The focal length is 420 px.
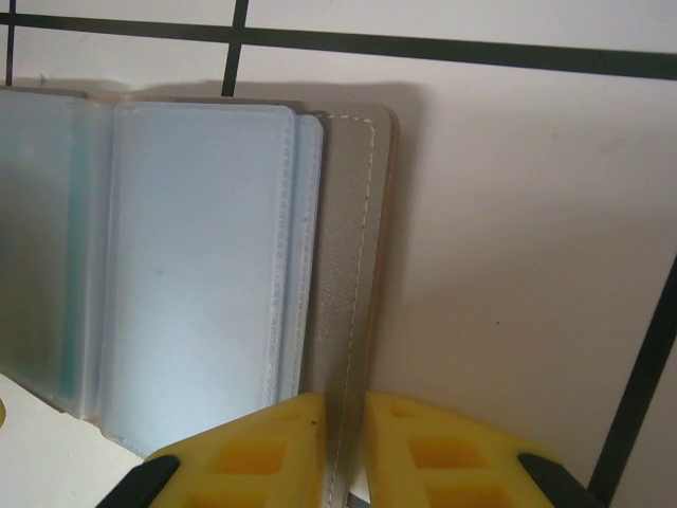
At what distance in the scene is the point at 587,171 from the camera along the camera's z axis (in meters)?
0.071

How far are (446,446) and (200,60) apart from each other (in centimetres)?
10.5

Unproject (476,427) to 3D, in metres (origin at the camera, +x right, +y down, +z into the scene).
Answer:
(0.024, 0.029, 0.072)

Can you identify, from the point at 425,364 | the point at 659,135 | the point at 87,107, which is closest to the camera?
the point at 659,135

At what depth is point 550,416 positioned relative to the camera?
0.250 ft

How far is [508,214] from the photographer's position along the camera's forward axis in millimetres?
77

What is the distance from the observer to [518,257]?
7.7 centimetres

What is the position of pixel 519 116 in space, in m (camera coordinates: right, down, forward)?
(0.033, -0.025, 0.075)

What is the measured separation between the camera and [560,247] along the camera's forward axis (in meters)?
0.073

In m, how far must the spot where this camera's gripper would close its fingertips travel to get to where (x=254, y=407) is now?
0.022

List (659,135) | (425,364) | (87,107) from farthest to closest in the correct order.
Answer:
(87,107) → (425,364) → (659,135)

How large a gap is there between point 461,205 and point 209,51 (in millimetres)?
74

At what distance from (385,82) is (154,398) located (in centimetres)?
9.8

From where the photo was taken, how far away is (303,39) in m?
0.093

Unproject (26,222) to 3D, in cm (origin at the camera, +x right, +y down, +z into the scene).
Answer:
(-9.9, -1.1, 13.1)

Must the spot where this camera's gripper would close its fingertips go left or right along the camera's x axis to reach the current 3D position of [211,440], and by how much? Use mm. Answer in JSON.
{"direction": "left", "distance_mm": 23}

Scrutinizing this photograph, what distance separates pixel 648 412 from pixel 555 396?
14 mm

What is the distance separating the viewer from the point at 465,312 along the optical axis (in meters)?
0.082

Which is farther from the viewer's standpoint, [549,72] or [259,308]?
[259,308]

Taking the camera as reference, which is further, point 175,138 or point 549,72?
point 175,138

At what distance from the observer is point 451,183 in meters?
0.081

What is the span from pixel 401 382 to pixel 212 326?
4.6cm

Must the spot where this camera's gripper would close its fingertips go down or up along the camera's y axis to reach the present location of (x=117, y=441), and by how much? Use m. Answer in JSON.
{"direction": "down", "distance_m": 0.020}

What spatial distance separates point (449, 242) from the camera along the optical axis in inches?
3.23

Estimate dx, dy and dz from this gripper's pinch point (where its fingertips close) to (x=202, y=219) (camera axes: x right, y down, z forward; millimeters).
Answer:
(-34, -43, 4)
